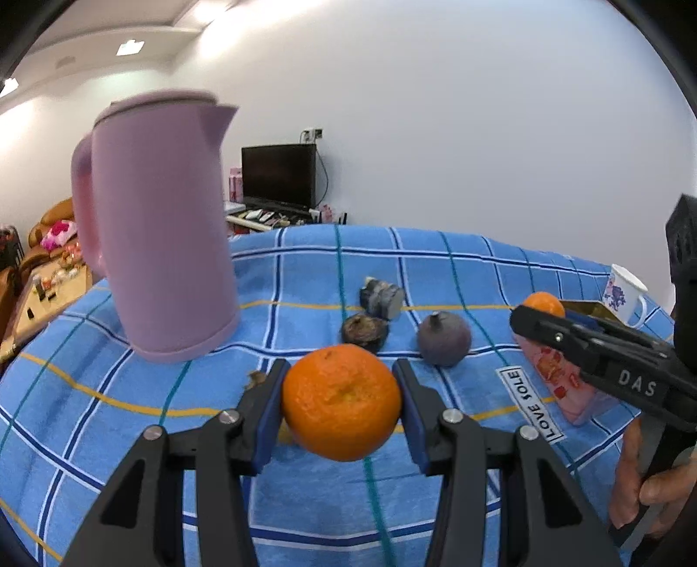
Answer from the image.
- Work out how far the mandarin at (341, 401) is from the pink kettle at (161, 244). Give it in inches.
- 7.0 inches
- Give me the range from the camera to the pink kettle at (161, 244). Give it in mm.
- 168 millimeters
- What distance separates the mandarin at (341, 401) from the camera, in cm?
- 8.4 centimeters
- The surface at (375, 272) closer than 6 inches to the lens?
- No
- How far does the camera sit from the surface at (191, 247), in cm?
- 18.8 centimeters
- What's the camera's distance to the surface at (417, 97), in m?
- 1.119 meters
